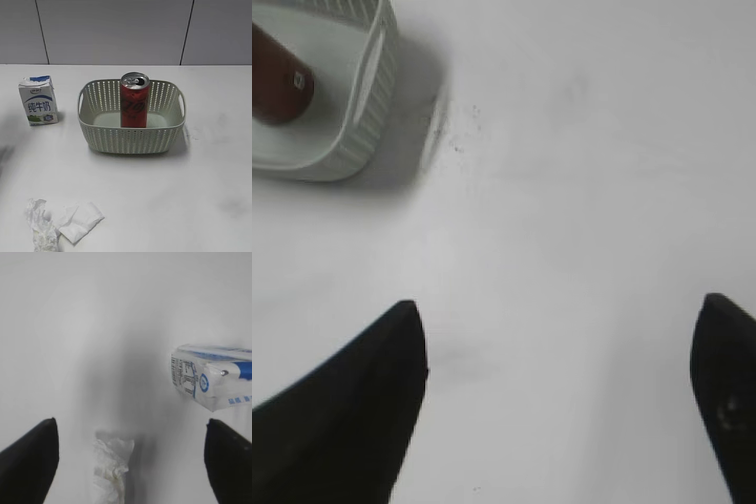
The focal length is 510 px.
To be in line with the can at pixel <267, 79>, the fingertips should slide 0.186 meters to the left.
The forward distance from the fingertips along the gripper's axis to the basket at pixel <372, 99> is 0.246 meters.
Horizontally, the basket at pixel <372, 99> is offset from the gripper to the left.
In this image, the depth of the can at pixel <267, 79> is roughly 0.337 meters.
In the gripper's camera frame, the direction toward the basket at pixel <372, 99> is up.
